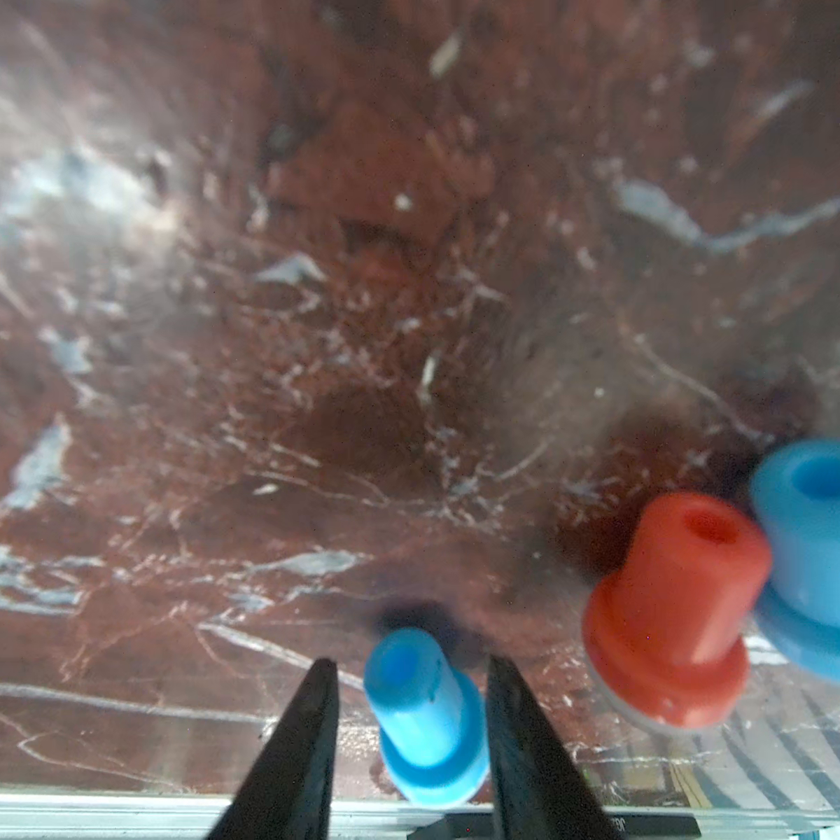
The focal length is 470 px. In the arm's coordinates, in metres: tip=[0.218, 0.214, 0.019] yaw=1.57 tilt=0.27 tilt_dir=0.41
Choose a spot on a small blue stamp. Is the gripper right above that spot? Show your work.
Small blue stamp: at (423, 716)
Where the gripper would land: (414, 681)
Error right in the image ≈ 0.001 m
Error up in the image ≈ -0.003 m
Image right, in the arm's axes = (cos(yaw), sin(yaw)) = (cos(1.57), sin(1.57)) = (0.001, 1.000)
Image up, in the arm's axes = (-sin(yaw), cos(yaw)) = (-1.000, 0.001)
Move = error right · image right + error up · image up = 0.001 · (0.001, 1.000) + (-0.003) · (-1.000, 0.001) = (0.003, 0.001) m
Target = tip + move = (0.218, 0.214) + (0.003, 0.001) = (0.221, 0.215) m
Distance to move = √(0.003² + 0.001²) = 0.003 m
Lined up (within 0.02 m)? 0.003 < 0.02, so yes
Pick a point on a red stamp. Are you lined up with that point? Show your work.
Red stamp: at (675, 611)
Where the gripper would land: (414, 681)
Error right in the image ≈ 0.040 m
Error up in the image ≈ 0.031 m
Image right, in the arm's axes = (cos(yaw), sin(yaw)) = (cos(1.57), sin(1.57)) = (0.001, 1.000)
Image up, in the arm's axes = (-sin(yaw), cos(yaw)) = (-1.000, 0.001)
Move = error right · image right + error up · image up = 0.040 · (0.001, 1.000) + 0.031 · (-1.000, 0.001) = (-0.031, 0.040) m
Target = tip + move = (0.218, 0.214) + (-0.031, 0.040) = (0.187, 0.254) m
Distance to move = √((-0.031)² + 0.040²) = 0.051 m
Lined up (within 0.02 m)? 0.051 ≥ 0.02, so no
